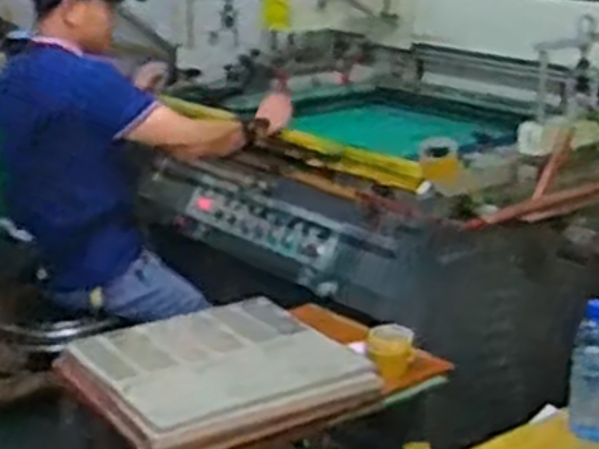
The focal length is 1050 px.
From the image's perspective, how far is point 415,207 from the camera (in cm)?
240.5

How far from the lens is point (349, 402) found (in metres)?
2.06

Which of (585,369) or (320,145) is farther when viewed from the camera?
(320,145)

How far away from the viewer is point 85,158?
256.6 centimetres

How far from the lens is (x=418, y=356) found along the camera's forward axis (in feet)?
7.54

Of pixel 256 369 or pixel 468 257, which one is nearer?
pixel 256 369

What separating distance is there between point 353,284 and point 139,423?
825 millimetres

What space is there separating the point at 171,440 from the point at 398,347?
611 millimetres

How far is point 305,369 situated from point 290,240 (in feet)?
2.80

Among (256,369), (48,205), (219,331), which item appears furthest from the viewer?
(48,205)

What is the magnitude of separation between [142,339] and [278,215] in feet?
2.28

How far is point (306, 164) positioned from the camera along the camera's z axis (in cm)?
261.9

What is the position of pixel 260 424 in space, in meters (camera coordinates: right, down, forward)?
(-0.072, 0.373, 1.953)

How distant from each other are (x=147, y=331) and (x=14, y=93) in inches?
28.86

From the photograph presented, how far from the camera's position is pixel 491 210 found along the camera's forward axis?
7.913 feet

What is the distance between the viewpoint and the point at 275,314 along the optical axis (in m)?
2.36

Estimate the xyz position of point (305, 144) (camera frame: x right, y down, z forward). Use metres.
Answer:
(0.014, -0.202, 2.633)

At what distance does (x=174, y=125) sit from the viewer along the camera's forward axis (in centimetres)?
240.8

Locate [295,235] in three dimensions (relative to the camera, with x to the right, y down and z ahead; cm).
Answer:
(-1.1, 2.9, 279.3)

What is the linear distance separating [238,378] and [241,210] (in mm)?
1049

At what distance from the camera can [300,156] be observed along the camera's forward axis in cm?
263.7

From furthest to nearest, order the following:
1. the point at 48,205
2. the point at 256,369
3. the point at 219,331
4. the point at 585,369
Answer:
the point at 48,205
the point at 219,331
the point at 256,369
the point at 585,369

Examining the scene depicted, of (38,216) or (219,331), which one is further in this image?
(38,216)
